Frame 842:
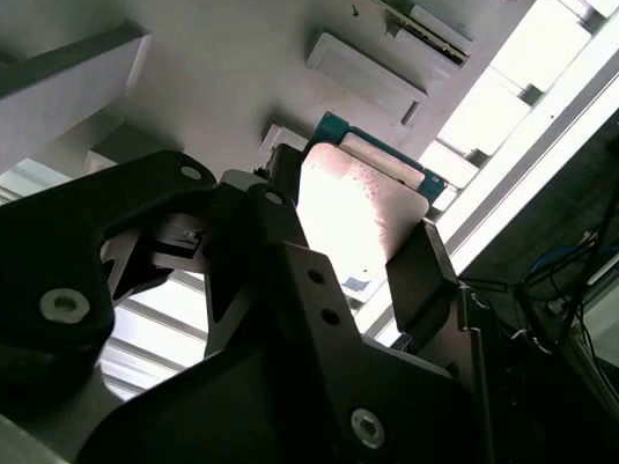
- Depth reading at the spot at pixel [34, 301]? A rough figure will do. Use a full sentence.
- The distance from the camera to the spot at pixel [34, 301] comes out to 7 cm.
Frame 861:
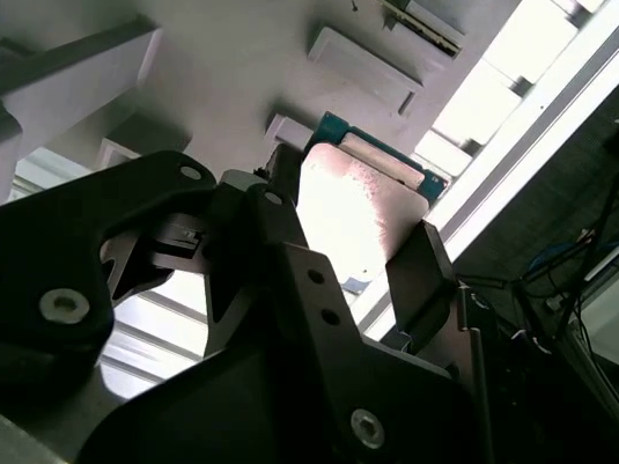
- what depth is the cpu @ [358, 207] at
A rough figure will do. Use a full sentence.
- Seen from the camera, the cpu @ [358, 207] lies at a depth of 15 cm.
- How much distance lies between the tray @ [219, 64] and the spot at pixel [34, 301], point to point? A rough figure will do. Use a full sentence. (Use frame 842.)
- The spot at pixel [34, 301] lies at a distance from the tray @ [219, 64] of about 18 cm.
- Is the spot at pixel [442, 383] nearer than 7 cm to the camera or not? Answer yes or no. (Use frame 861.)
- No
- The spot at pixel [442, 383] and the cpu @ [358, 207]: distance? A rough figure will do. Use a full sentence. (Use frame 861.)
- distance from the spot at pixel [442, 383] to the cpu @ [358, 207] is roughly 7 cm
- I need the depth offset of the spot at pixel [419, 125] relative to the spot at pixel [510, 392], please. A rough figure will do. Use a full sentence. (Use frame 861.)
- The camera's distance to the spot at pixel [419, 125] is greater than its distance to the spot at pixel [510, 392] by 16 cm.
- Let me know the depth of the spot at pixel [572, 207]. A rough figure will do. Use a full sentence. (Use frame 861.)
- From the lens, the spot at pixel [572, 207] is about 120 cm away.
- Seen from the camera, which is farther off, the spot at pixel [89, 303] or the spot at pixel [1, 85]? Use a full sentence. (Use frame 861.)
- Of the spot at pixel [89, 303] and the spot at pixel [1, 85], the more distant from the viewpoint is the spot at pixel [1, 85].
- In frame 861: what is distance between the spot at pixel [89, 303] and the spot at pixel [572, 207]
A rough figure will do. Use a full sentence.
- A string stretched from the spot at pixel [89, 303] to the spot at pixel [572, 207] would measure 135 cm.
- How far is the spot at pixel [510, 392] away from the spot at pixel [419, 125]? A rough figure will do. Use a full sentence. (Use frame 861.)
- Going straight from the spot at pixel [510, 392] to the spot at pixel [419, 125] covers 18 cm.
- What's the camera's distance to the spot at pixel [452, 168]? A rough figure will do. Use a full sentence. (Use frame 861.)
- The range from the camera to the spot at pixel [452, 168] is 26 cm.
